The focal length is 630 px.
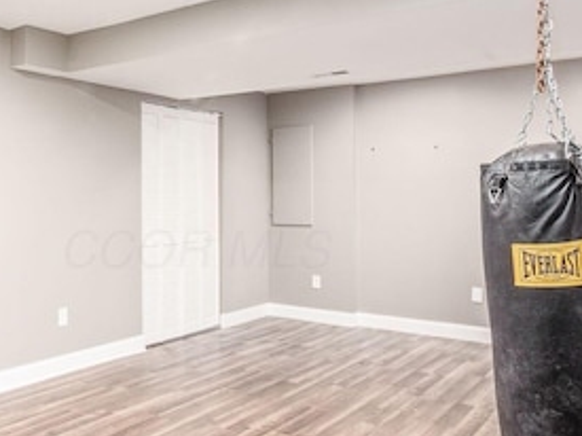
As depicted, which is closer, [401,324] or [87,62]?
[87,62]

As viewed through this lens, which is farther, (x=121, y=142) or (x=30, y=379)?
(x=121, y=142)

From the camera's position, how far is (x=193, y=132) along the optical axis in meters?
5.88

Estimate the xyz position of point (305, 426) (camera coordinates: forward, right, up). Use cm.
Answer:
(353, 6, -118)

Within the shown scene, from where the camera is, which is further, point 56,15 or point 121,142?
point 121,142

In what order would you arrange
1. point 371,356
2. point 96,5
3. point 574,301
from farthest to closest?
point 371,356 → point 96,5 → point 574,301

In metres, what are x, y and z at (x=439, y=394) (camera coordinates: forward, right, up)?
(4.24, 0.94, -1.17)

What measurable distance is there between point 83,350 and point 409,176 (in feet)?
11.0

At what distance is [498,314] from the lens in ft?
6.14

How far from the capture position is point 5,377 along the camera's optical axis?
155 inches

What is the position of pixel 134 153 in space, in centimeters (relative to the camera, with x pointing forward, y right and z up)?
(507, -132, 53)

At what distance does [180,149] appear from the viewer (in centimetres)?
571

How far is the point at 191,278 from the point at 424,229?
7.22 feet

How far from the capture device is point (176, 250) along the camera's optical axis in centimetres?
562

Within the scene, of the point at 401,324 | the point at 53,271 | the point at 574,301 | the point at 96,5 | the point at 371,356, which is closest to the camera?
the point at 574,301

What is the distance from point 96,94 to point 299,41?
1886 mm

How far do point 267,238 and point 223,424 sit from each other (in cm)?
349

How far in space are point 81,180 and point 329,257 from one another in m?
2.83

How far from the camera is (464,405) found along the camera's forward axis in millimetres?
4043

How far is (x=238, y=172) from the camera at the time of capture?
254 inches

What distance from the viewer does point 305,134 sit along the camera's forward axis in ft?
21.8

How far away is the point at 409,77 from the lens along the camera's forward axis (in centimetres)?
572

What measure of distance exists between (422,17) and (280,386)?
2.47 m
